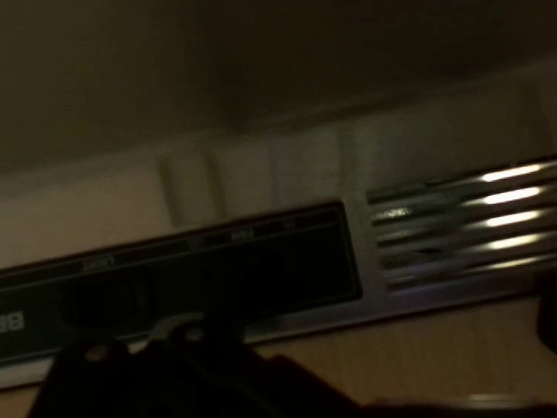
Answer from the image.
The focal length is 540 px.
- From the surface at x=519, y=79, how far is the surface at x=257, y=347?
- Taking depth into account, the surface at x=519, y=79 and the surface at x=257, y=347 are 10.9 cm apart.
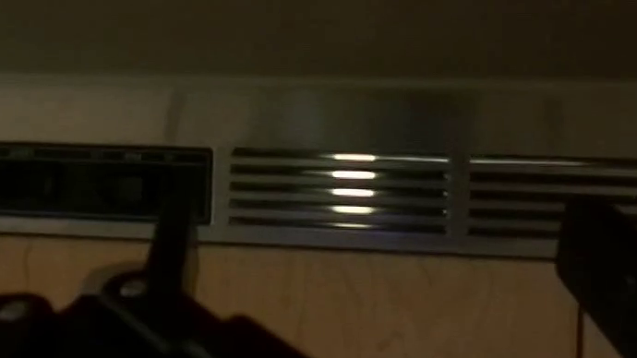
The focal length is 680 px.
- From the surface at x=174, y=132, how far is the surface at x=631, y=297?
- Taking depth into account, the surface at x=174, y=132 and the surface at x=631, y=297 are 17.0 cm apart.
